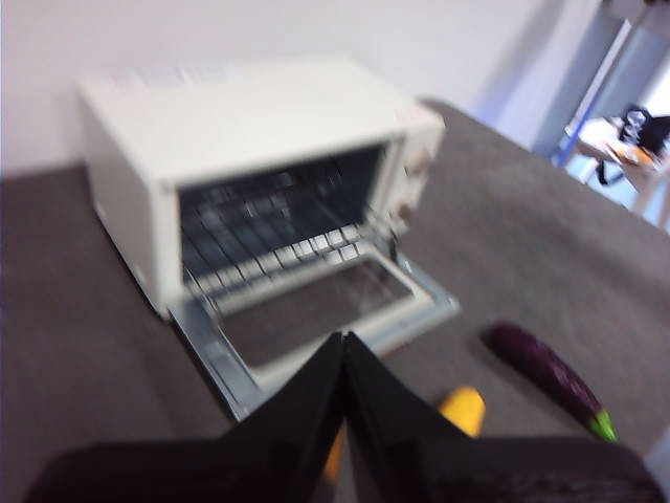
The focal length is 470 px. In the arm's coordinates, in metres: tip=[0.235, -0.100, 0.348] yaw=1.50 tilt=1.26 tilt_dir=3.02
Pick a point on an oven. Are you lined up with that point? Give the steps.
Oven: at (263, 157)
Spot straight below the gripper: below the picture
Gap right in the picture ≈ -0.057 m
Gap up in the picture ≈ 0.319 m
Picture right, in the arm's axes = (cos(yaw), sin(yaw)) = (cos(1.50), sin(1.50)) = (0.071, 0.997)
Picture up, in the arm's axes = (-sin(yaw), cos(yaw)) = (-0.997, 0.071)
Move = gap right × picture right + gap up × picture up = -0.057 × (0.071, 0.997) + 0.319 × (-0.997, 0.071) = (-0.322, -0.034) m
Target = tip + move = (0.235, -0.100) + (-0.322, -0.034) = (-0.087, -0.134) m
Distance to move = √((-0.322)² + (-0.034)²) = 0.324 m
Lined up (within 0.02 m)? 0.324 ≥ 0.02, so no
